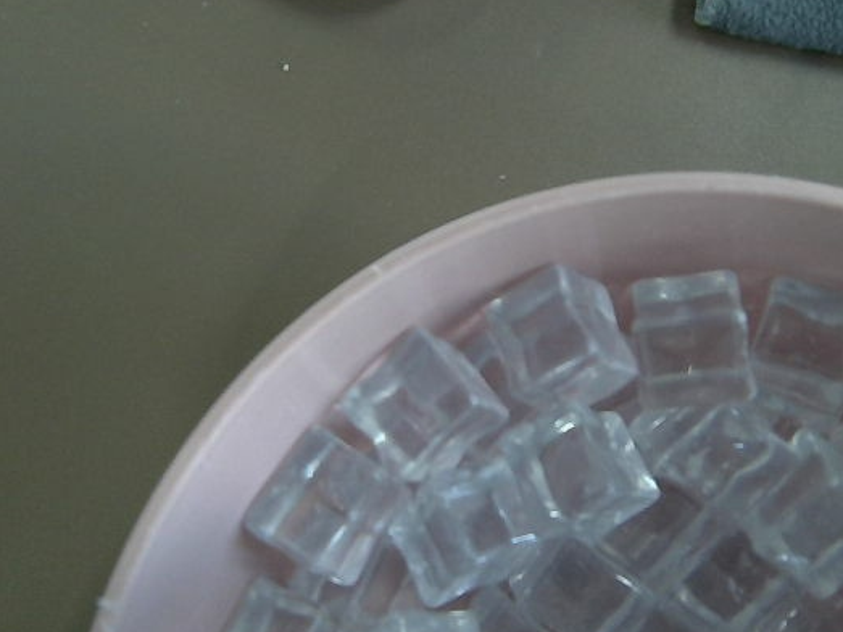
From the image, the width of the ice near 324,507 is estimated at 28 millimetres.
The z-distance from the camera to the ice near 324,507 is 169 millimetres.
